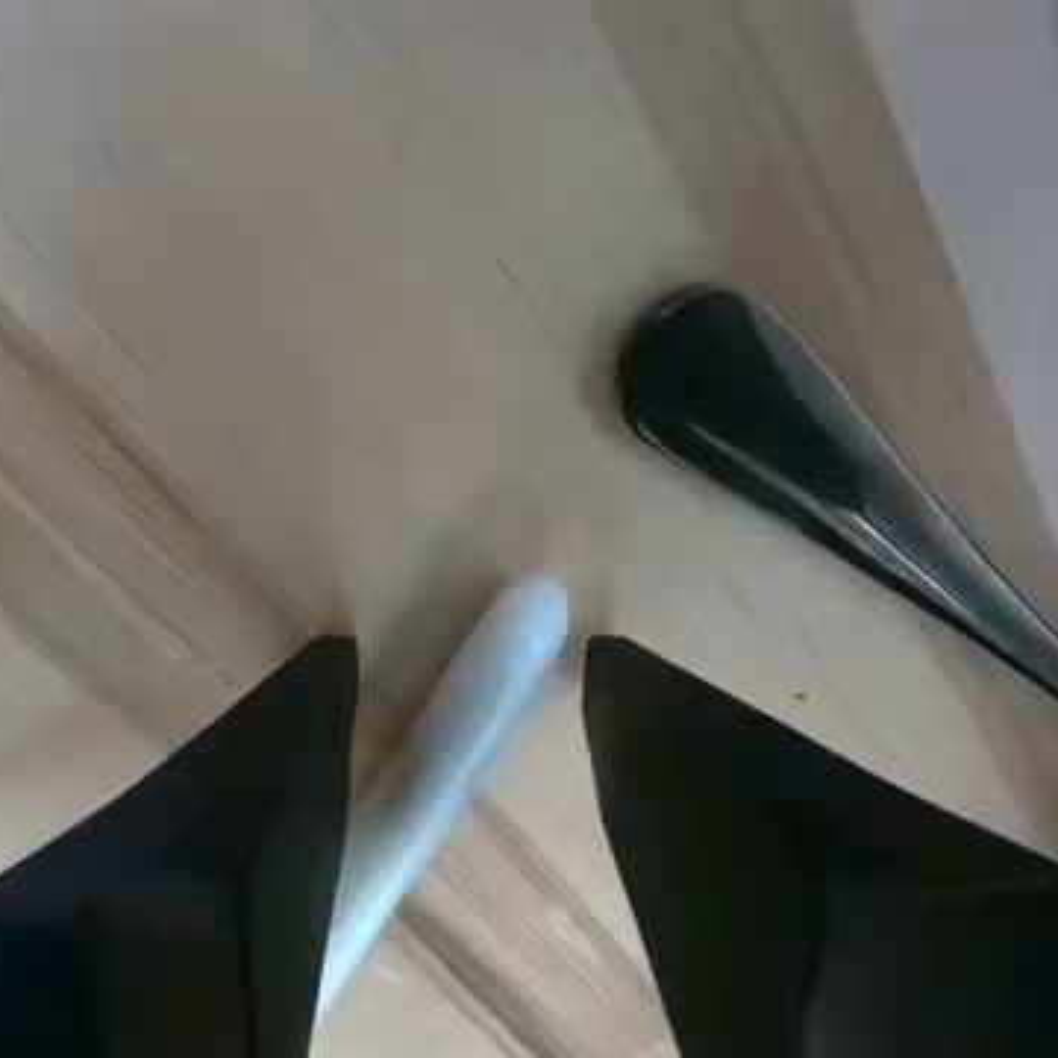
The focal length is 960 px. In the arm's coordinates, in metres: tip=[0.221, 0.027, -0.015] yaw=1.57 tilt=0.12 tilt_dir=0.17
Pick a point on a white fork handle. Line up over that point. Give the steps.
White fork handle: at (448, 747)
Going straight down, the gripper lands at: (494, 690)
Gap right in the image ≈ -0.006 m
Gap up in the image ≈ -0.004 m
Image right, in the arm's axes = (cos(yaw), sin(yaw)) = (cos(1.57), sin(1.57)) = (0.001, 1.000)
Image up, in the arm's axes = (-sin(yaw), cos(yaw)) = (-1.000, 0.001)
Move = gap right · image right + gap up · image up = -0.006 · (0.001, 1.000) + (-0.004) · (-1.000, 0.001) = (0.004, -0.006) m
Goal = tip + move = (0.221, 0.027) + (0.004, -0.006) = (0.225, 0.021) m
Distance to move = √(0.004² + (-0.006)²) = 0.007 m
Lined up before the move (within 0.02 m)? 0.007 < 0.02, so yes
